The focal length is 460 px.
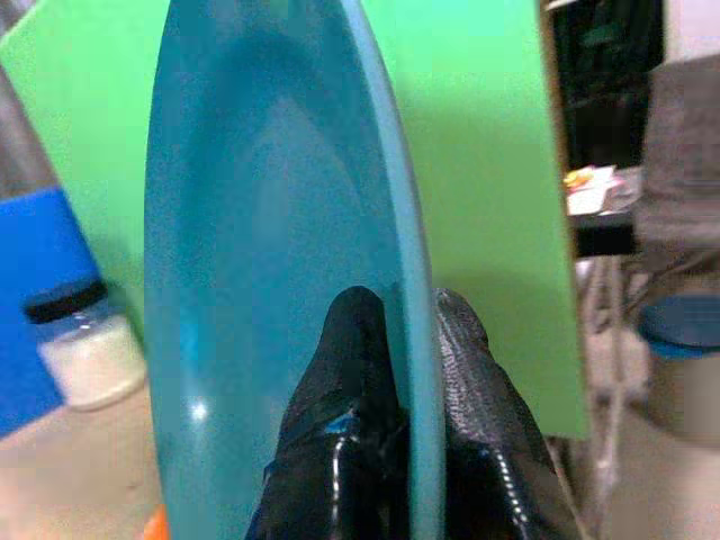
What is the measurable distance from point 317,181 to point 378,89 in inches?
2.15

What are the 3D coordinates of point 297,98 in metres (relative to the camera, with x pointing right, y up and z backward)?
(-0.016, 0.042, -0.114)

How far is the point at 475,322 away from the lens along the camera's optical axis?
0.079 m

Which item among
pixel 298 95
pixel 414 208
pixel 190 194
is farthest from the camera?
pixel 190 194

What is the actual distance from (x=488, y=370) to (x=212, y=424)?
151 mm

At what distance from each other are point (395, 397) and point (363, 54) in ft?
0.164

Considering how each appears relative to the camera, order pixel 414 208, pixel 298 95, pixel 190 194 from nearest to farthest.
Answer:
1. pixel 414 208
2. pixel 298 95
3. pixel 190 194

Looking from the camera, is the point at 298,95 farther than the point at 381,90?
Yes

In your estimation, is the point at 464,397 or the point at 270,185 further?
the point at 270,185

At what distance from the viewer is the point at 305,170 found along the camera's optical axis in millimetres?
120

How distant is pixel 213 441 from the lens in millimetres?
185

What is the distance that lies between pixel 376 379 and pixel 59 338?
1.949 feet

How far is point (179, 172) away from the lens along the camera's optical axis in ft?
0.592

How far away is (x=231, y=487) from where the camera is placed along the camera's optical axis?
0.175 meters

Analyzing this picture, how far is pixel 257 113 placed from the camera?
0.134 m

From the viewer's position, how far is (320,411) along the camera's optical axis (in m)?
0.064

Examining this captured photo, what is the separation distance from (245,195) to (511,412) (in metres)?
0.117

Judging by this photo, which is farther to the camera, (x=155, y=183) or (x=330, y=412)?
(x=155, y=183)

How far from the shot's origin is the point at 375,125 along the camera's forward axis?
63 millimetres

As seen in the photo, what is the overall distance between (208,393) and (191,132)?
105mm

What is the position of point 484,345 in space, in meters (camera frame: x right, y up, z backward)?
(0.020, -0.013, -0.075)

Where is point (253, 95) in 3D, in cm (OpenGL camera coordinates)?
(-3.1, 5.0, -13.1)

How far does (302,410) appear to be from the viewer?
6.6 cm
